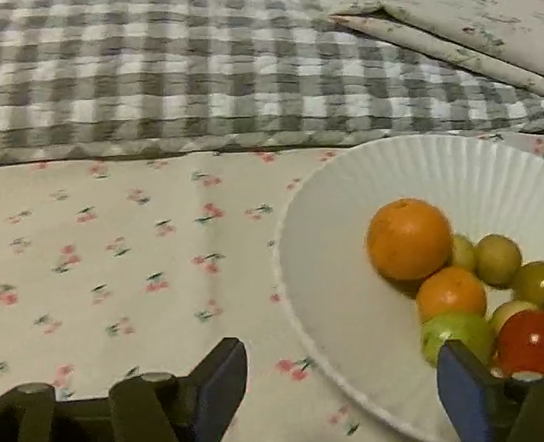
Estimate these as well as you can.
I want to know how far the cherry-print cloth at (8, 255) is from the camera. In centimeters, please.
30.4 cm
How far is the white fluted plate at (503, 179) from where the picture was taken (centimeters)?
32.4 cm
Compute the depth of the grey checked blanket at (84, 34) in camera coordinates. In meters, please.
0.381 m
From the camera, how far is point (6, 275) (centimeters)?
29.4 cm
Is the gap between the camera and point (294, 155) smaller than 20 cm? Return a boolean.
false
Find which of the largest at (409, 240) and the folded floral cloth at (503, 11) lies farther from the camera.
the folded floral cloth
